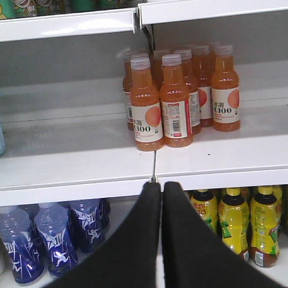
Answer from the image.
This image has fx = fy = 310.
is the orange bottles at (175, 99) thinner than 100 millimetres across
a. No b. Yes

b

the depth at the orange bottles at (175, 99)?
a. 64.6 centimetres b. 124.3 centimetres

a

